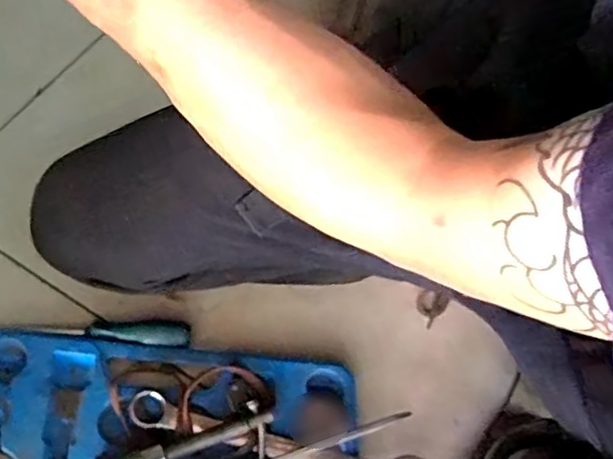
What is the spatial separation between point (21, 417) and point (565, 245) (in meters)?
0.445

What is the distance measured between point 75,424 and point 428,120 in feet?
1.253

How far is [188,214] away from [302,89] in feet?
0.691

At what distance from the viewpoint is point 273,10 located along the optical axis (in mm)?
303

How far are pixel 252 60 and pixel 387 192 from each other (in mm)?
85

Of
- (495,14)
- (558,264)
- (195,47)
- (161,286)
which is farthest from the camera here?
(161,286)

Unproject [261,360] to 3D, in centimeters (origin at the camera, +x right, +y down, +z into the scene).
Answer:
(-4.2, 11.9, 55.5)

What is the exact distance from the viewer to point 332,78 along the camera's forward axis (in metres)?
0.297

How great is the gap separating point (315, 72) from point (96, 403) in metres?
0.358

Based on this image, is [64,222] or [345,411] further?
[345,411]

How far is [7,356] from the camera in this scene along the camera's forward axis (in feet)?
1.669

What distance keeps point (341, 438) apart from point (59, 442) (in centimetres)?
23.8

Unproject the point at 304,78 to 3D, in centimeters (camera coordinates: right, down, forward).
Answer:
(-0.3, -6.8, 29.3)

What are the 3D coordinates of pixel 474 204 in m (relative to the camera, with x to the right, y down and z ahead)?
(0.060, -0.009, 0.257)

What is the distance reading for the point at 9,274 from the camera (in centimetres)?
58.0

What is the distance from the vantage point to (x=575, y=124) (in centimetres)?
23.1

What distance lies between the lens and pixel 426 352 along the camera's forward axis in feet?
2.006

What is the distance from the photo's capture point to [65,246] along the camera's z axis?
0.480 metres

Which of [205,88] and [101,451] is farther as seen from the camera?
[101,451]

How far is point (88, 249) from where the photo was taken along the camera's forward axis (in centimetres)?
47.3

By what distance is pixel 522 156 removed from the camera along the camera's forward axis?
24.6 cm

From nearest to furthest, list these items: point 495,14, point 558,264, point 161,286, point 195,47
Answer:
1. point 558,264
2. point 195,47
3. point 495,14
4. point 161,286

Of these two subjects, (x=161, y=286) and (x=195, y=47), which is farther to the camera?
(x=161, y=286)
